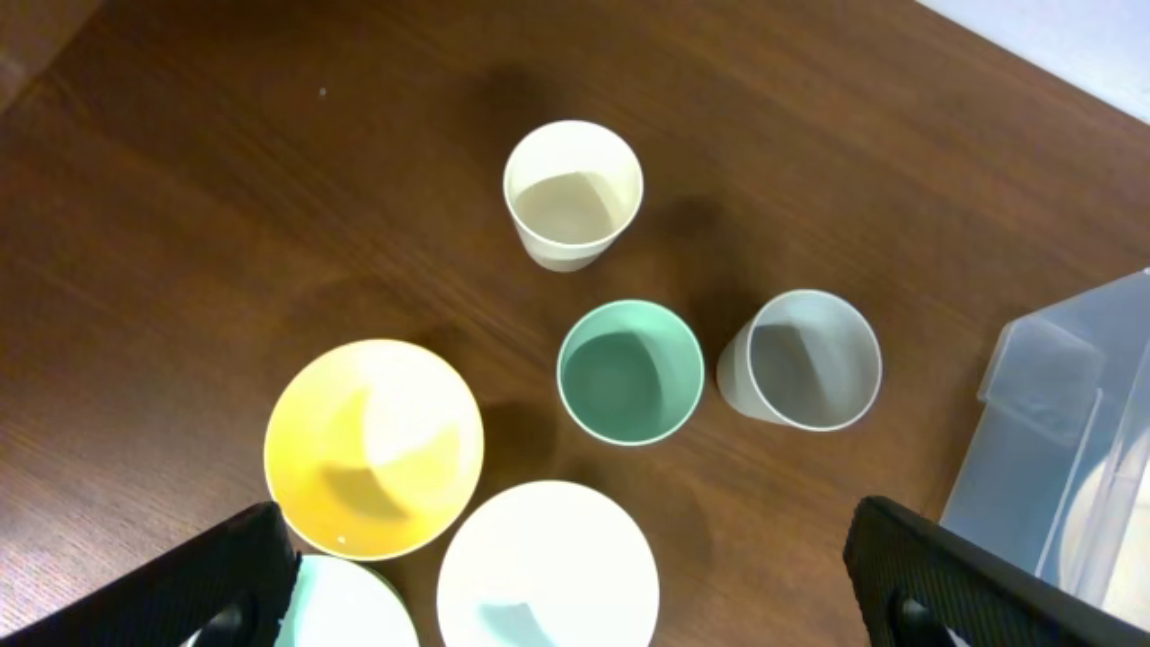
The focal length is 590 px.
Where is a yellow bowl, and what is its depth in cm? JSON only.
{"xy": [372, 443], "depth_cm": 36.7}
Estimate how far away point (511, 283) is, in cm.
39.8
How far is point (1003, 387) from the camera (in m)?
0.389
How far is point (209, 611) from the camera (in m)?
0.074
